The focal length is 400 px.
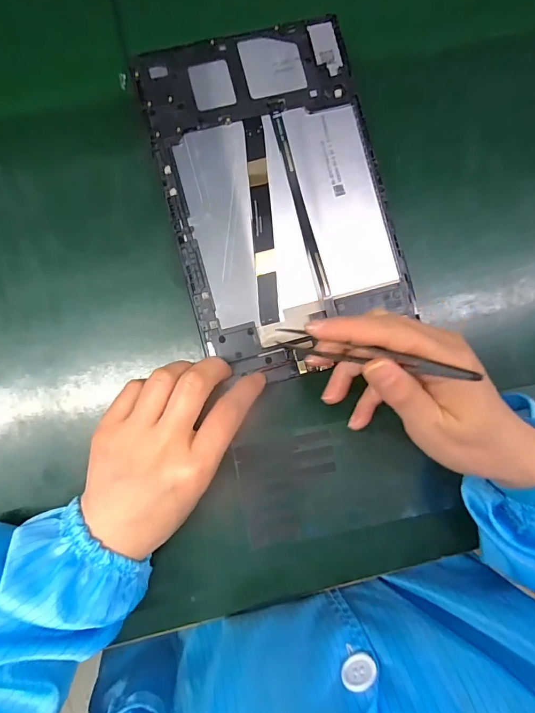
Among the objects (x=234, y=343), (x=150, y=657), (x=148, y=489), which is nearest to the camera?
(x=148, y=489)

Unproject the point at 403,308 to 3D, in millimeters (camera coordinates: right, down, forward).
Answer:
(95, -33, 286)

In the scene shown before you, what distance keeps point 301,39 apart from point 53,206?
21.6 centimetres

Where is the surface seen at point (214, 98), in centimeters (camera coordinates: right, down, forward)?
(-3.8, -18.1, 28.4)

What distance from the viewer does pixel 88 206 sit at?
29.9 cm

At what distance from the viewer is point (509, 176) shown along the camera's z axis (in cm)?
32.9

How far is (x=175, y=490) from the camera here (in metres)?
0.225

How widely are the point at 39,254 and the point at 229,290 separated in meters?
0.147

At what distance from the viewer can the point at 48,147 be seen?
0.983ft

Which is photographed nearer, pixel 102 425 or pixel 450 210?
pixel 102 425

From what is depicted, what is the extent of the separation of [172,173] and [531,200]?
283 mm

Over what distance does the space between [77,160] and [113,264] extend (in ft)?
0.274

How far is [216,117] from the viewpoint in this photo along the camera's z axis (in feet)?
0.929

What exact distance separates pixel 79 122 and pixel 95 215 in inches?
2.85

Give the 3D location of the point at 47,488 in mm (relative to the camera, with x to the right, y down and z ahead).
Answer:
(-160, 96, 285)

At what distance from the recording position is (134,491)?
22.7 cm

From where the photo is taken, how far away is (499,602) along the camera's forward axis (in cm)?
25.9

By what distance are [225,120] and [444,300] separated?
0.694ft

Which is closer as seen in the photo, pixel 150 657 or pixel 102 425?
pixel 102 425

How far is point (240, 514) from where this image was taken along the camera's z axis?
11.64 inches

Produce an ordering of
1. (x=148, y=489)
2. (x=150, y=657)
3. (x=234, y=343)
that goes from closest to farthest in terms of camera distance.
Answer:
(x=148, y=489)
(x=234, y=343)
(x=150, y=657)

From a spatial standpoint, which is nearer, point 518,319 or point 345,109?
point 345,109

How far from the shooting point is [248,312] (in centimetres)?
28.0
